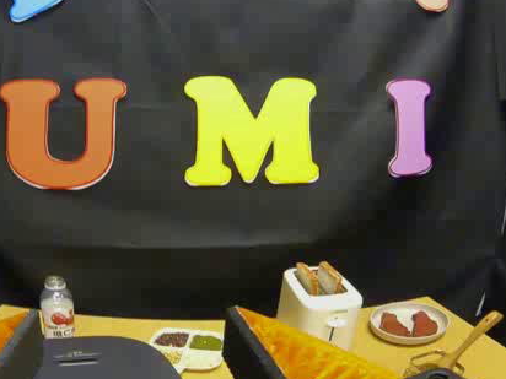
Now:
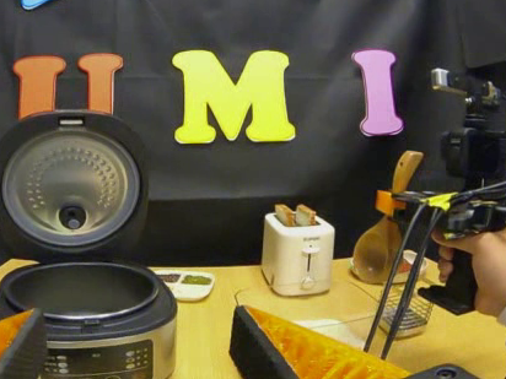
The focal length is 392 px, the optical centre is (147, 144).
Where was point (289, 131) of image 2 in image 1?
[312, 172]
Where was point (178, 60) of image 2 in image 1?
[191, 87]
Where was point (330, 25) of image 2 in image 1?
[362, 49]
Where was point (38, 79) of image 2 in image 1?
[28, 106]
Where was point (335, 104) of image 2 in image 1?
[364, 142]
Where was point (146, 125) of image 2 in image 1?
[153, 163]
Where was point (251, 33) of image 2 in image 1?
[274, 56]
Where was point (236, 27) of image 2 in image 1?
[257, 49]
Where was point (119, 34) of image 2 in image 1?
[123, 55]
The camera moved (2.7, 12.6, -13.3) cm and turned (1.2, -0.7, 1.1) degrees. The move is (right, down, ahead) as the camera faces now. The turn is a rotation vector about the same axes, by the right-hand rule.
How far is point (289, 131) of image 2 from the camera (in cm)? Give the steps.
Match in image 1: (312, 172)
Lens distortion: too large to triangulate
Estimated depth ≈ 100.7 cm
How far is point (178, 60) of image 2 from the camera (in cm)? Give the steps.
Match in image 1: (191, 87)
Lens distortion: too large to triangulate
Estimated depth ≈ 102.5 cm
